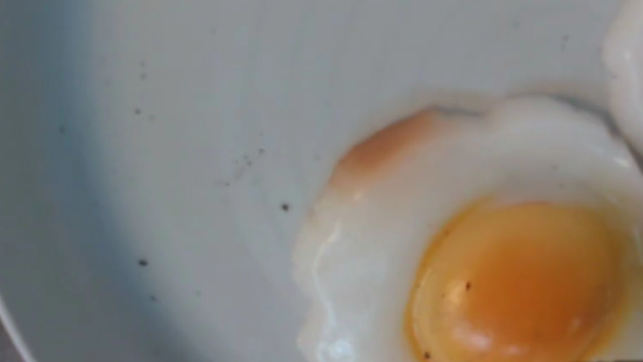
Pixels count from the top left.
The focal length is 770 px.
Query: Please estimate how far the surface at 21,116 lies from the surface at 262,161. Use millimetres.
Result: Just about 40 millimetres.
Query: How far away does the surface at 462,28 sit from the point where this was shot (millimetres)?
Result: Around 134 millimetres.
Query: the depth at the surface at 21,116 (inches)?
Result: Approximately 4.9 inches.
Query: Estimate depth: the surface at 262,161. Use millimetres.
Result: It's roughly 136 millimetres from the lens.
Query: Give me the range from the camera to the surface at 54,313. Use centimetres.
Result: The surface at 54,313 sits about 12.7 centimetres away.
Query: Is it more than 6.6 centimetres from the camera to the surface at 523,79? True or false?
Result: true
